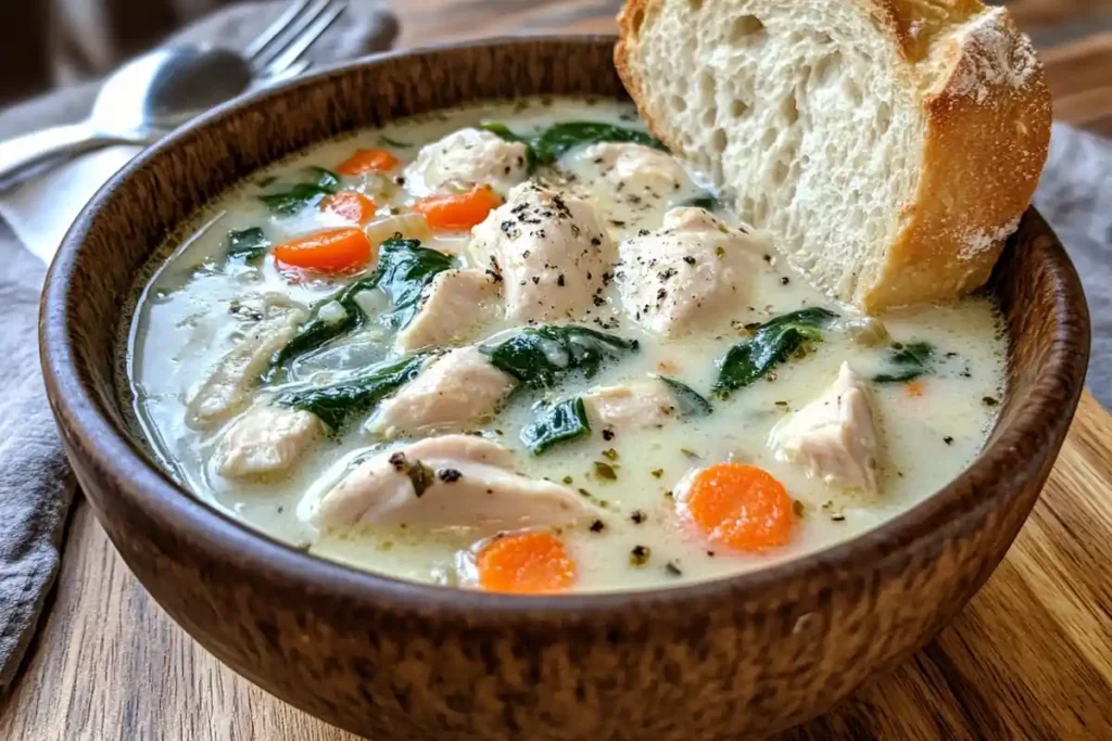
The green herb flake near x=556, y=425 or the spoon bowl near x=167, y=89: which one is nearer the camera?
I'd say the green herb flake.
what is distance of the orange carrot round near x=741, y=507 to the camera
(in cm) Round it.
Estimated at 29 centimetres.
need distance the orange carrot round near x=741, y=507 to the chunk of chicken near x=445, y=490
(in cm) Round it.
The distance is about 5 centimetres.
Which is the closer of the two, the surface at x=270, y=160 or the chunk of chicken near x=445, y=490?
The chunk of chicken near x=445, y=490, by the look of it.
Out of the surface at x=362, y=390 and the surface at x=897, y=541, which is closer in?
Going with the surface at x=897, y=541.
Judge whether the surface at x=244, y=604 lies more than 60 centimetres away from the camera.
No.
